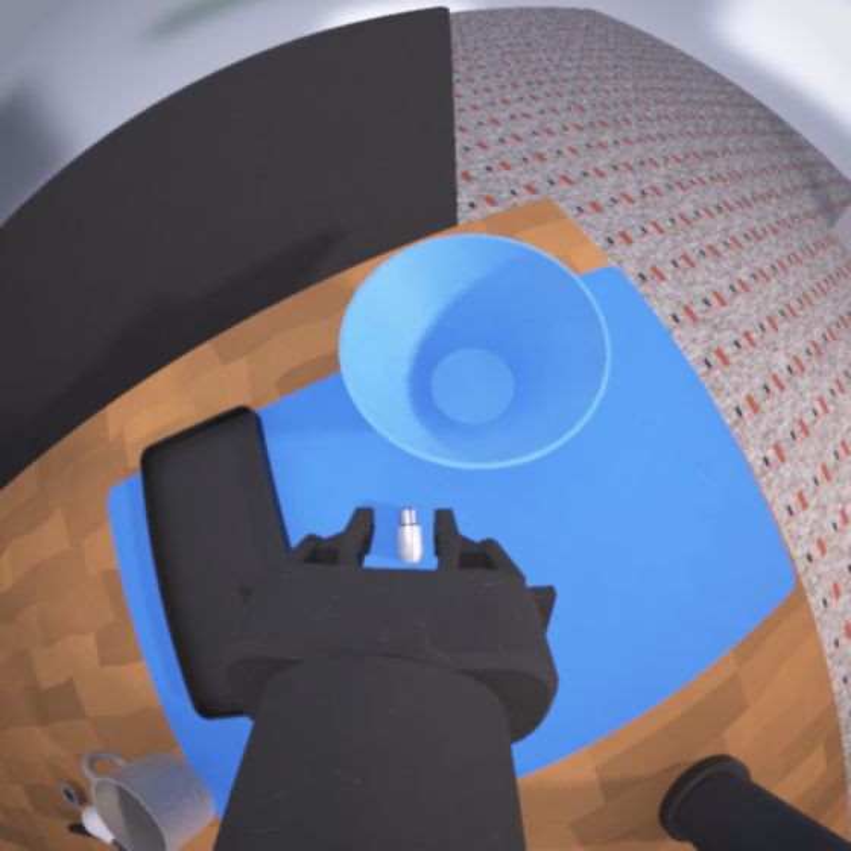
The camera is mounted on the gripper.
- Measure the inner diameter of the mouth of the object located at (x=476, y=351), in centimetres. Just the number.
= 16.9
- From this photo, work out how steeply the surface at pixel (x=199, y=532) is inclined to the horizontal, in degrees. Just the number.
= 0
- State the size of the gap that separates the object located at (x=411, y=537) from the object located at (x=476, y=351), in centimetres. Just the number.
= 5.7
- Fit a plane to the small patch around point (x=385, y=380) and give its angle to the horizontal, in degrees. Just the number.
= 57
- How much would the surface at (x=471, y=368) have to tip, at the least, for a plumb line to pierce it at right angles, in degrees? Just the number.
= 0
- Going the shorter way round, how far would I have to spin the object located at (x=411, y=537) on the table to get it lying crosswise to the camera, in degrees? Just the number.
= 86
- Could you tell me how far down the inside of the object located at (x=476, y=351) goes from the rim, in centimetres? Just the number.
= 8.0
